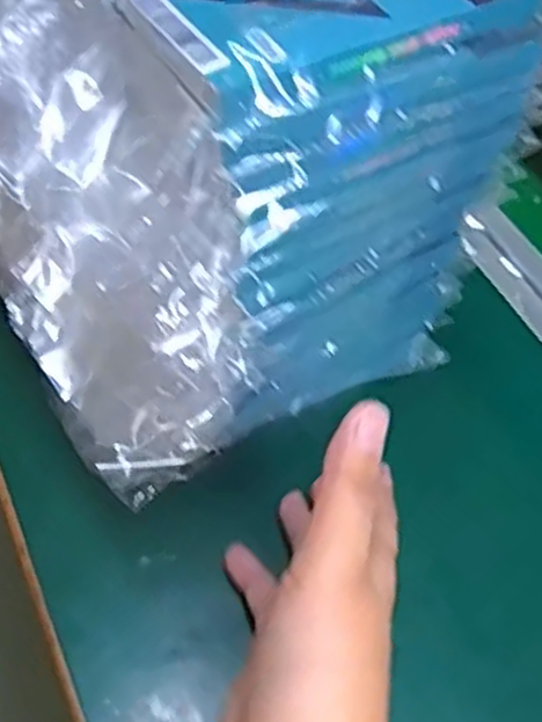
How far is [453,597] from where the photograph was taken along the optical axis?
1.266 feet

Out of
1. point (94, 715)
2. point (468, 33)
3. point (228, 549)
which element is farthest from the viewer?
point (228, 549)

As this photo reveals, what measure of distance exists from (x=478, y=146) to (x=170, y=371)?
147 mm

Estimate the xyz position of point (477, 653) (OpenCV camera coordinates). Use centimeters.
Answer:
(8.8, 12.5, 37.4)

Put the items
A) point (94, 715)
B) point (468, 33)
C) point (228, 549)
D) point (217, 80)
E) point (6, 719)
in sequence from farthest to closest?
1. point (6, 719)
2. point (228, 549)
3. point (94, 715)
4. point (468, 33)
5. point (217, 80)

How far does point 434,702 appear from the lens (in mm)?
359

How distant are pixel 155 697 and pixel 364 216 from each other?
210 millimetres

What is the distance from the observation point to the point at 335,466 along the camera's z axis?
0.288 meters

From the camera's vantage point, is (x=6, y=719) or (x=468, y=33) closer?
(x=468, y=33)

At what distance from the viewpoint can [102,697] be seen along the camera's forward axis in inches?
13.69

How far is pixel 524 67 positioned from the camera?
31.6cm

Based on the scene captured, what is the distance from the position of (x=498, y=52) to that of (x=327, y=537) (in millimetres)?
178

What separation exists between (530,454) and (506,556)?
0.060 metres

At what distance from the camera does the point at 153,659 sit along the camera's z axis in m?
0.360

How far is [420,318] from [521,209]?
172mm

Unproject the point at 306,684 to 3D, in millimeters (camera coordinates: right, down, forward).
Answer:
(11, 98, 263)

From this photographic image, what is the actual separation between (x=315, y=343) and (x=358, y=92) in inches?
4.71

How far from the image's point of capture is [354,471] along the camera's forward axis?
28.6 cm

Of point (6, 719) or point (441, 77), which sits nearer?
point (441, 77)

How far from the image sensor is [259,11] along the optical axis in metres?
0.290

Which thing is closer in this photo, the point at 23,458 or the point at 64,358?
the point at 64,358

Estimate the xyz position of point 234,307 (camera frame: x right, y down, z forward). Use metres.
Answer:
(-0.014, -0.020, 0.318)

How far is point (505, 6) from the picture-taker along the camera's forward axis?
0.299 m
